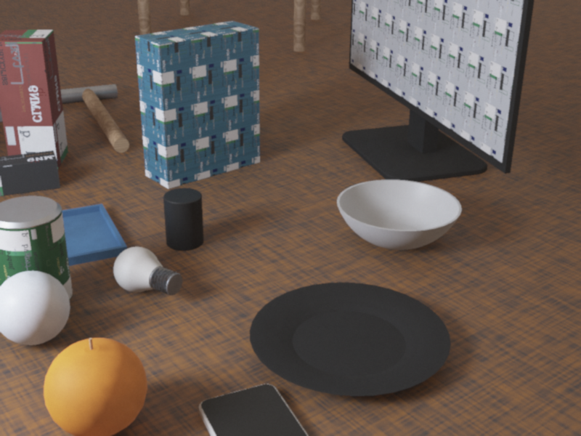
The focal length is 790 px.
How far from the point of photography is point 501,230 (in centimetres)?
102.1

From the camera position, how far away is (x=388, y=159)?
1.220m

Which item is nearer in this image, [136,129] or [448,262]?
[448,262]

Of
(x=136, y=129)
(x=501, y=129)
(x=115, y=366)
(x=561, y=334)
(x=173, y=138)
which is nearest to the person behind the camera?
(x=115, y=366)

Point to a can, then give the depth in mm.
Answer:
(33, 239), 788 mm

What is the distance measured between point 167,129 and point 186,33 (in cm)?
13.9

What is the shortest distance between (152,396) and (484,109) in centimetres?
58.3

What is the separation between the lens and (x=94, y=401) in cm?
61.9

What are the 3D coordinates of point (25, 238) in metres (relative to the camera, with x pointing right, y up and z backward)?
(-0.265, -0.021, -0.784)

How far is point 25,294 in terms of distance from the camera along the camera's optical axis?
74.3 cm

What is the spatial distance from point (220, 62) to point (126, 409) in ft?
2.007

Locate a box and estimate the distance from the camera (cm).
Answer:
(199, 101), 111.6 cm

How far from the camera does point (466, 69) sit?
1063 millimetres

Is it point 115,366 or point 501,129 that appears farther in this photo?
point 501,129

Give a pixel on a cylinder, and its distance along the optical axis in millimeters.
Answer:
(184,219), 943 millimeters

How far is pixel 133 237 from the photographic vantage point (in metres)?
0.993

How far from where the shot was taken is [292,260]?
94.3 centimetres

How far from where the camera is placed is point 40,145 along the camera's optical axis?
1177 mm

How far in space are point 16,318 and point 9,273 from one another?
0.078 meters

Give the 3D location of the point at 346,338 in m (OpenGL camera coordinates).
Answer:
(0.056, -0.121, -0.788)

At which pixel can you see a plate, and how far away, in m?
[350,338], 0.788 m
